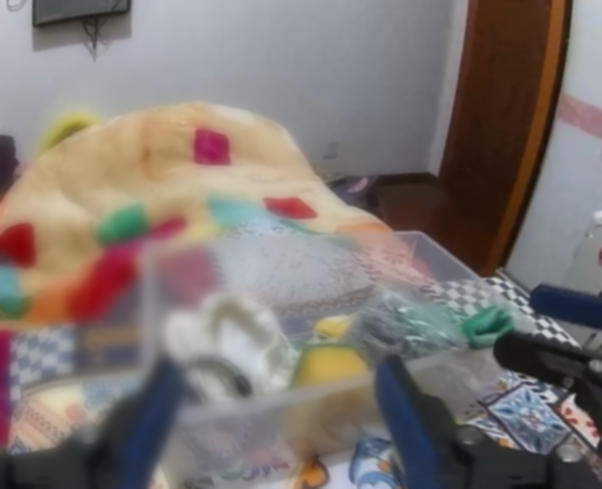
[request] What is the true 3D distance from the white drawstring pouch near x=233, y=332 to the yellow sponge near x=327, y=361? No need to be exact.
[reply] 3 inches
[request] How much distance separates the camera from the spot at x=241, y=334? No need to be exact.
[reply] 9 inches
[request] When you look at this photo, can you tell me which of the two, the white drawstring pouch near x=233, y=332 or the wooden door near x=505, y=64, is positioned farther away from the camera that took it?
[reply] the wooden door
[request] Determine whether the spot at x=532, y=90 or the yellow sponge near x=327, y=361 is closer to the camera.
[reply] the yellow sponge near x=327, y=361
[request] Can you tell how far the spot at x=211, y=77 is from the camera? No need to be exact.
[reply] 57 inches
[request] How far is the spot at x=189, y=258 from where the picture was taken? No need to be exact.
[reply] 11 inches
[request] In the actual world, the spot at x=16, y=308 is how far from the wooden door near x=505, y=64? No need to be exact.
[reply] 92 inches
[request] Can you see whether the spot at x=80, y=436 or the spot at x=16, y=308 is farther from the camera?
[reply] the spot at x=16, y=308
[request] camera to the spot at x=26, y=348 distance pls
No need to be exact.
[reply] 10 inches
